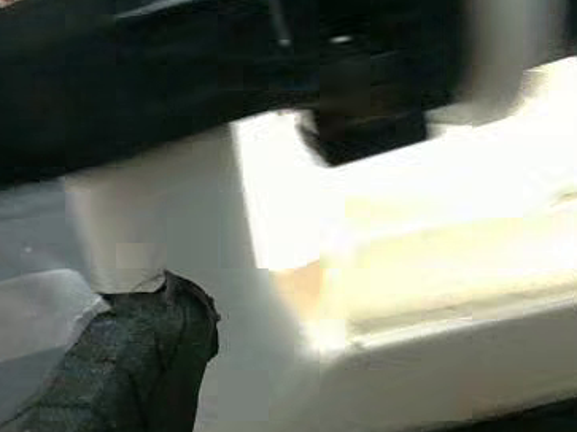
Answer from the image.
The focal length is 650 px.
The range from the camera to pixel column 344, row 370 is 16.0 cm.
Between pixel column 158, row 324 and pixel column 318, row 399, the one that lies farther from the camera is pixel column 318, row 399.
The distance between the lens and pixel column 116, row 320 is 8.3 cm.
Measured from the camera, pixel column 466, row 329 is 15.7 cm away.
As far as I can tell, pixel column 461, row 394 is 16.7 cm from the camera.
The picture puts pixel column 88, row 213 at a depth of 14.1 cm.
